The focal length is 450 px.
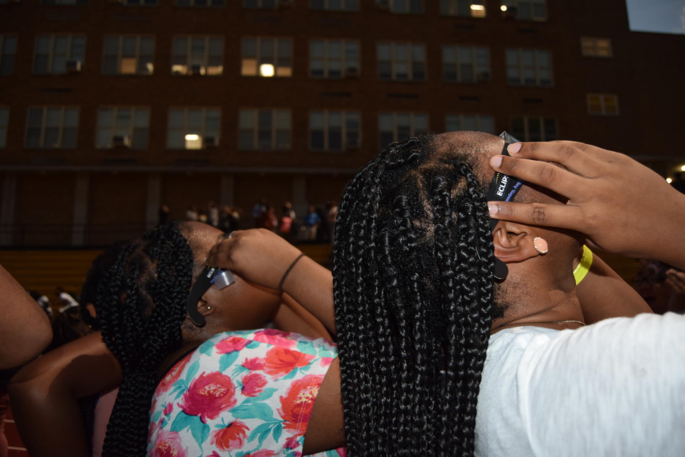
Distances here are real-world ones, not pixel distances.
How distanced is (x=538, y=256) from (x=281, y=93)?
21671mm

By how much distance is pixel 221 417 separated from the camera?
1335mm

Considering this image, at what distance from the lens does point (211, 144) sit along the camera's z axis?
20922 mm

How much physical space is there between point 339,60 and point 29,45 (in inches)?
583

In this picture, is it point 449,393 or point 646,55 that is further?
point 646,55

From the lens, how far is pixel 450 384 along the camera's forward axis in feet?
3.35

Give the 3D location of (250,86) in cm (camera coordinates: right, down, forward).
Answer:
(-441, -680, 2142)

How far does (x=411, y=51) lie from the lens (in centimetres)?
2233

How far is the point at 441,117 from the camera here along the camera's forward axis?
21.9 metres

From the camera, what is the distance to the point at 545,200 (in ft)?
3.64

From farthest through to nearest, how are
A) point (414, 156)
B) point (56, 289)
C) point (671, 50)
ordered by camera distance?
point (671, 50) > point (56, 289) > point (414, 156)

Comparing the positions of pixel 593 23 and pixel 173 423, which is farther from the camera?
pixel 593 23

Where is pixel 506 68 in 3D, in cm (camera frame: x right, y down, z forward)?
(836, -816, 2277)

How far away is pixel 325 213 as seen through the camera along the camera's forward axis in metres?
17.3

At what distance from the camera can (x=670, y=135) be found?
24844 millimetres

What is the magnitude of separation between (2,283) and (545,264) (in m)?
1.56

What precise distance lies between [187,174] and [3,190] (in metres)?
8.31

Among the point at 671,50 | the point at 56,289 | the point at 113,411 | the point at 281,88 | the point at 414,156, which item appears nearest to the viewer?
the point at 414,156

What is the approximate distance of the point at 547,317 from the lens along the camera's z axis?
1121 mm

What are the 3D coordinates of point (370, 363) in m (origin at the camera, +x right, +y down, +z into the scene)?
(0.07, 0.35, 1.17)

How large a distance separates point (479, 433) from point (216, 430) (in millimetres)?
784

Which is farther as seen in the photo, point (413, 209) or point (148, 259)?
point (148, 259)

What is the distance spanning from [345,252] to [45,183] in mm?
24078
